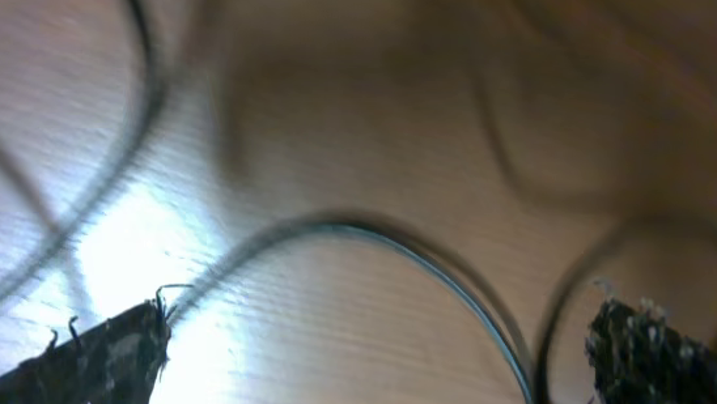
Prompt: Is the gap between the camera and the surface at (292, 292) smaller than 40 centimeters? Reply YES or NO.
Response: YES

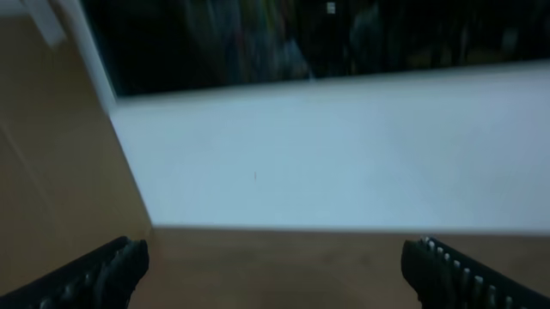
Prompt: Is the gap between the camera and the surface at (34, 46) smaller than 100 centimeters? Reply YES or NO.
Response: YES

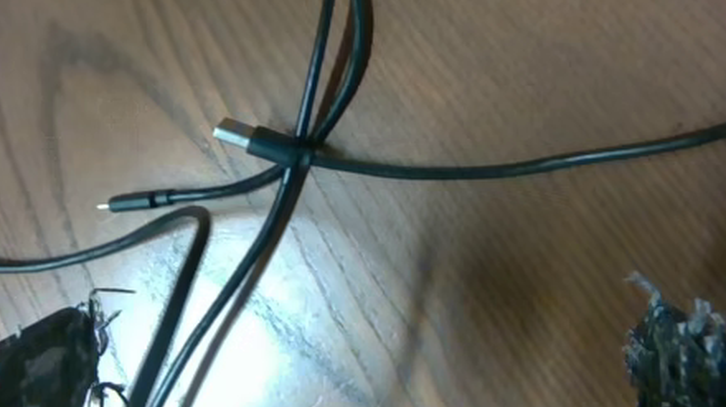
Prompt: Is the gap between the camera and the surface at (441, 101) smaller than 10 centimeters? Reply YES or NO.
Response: NO

